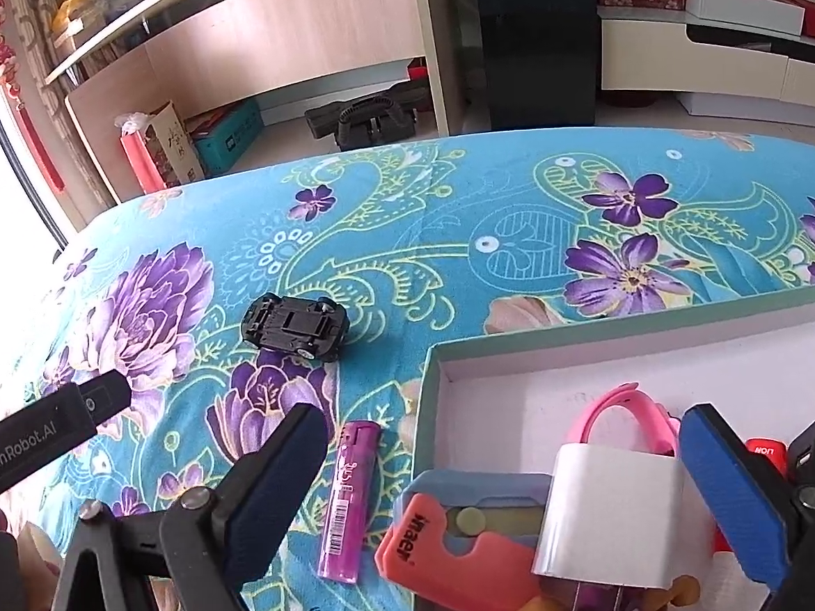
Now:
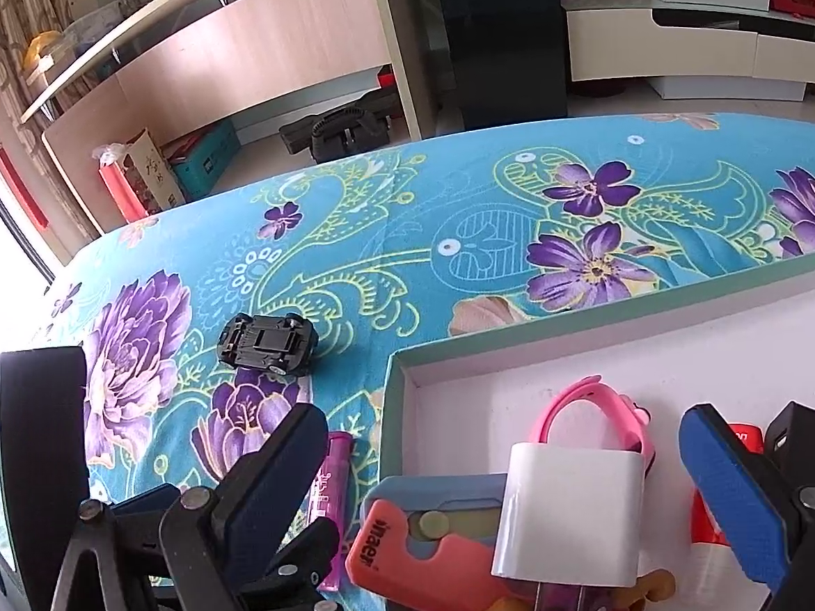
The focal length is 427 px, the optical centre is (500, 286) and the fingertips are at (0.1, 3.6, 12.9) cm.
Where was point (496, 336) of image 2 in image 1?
[535, 337]
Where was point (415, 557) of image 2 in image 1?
[451, 553]
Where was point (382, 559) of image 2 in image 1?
[418, 554]
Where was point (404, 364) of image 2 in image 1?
[441, 358]
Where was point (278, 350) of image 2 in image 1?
[308, 333]
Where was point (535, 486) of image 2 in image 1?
[582, 486]
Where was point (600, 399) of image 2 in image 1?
[637, 406]
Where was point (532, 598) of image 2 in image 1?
[569, 597]
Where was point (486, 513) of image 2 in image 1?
[523, 511]
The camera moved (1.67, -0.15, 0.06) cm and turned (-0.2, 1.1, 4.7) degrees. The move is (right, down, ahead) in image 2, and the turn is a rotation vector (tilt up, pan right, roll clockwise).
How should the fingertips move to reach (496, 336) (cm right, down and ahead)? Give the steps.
In image 1: (535, 337)
Lens distortion: small
Corrected for the turn = (535, 337) rotated by (0.2, -1.1, -4.7) degrees = (531, 333)
Shift in x = 531 − 496 = 35 px
Pixels from centre = 531 − 500 = 31 px
Depth = (focal length × move right − pixels from centre × move ahead) ÷ shift = (427 × 1.67 − 31 × 0.06) ÷ 35 = (713.09 − 1.86) ÷ 35 = 711.23 ÷ 35 = 20.3 cm
Right of the camera = (x − centre x) × depth ÷ focal length = (496 − 500) × 20.3 ÷ 427 = -0.2 cm
Down from the camera = (y − centre y) × depth ÷ focal length = (336 − 286) × 20.3 ÷ 427 = 2.4 cm
From the fingertips = (right, down, depth) − fingertips = (-0.2, 2.4, 20.3) − (0.1, 3.6, 12.9) = (-0.3, -1.2, 7.4) cm
Would the fingertips close on that exact spot? no
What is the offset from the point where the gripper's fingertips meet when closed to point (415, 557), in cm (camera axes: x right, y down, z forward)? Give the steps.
In image 1: (451, 553)
Lens distortion: too large to triangulate
Depth ≈ 11.7 cm
Right of the camera ≈ -2.8 cm
Down from the camera ≈ 8.8 cm
From the fingertips = (right, down, depth) − fingertips = (-2.8, 8.8, 11.7) − (0.1, 3.6, 12.9) = (-2.9, 5.2, -1.2) cm
Would the fingertips close on that exact spot? no
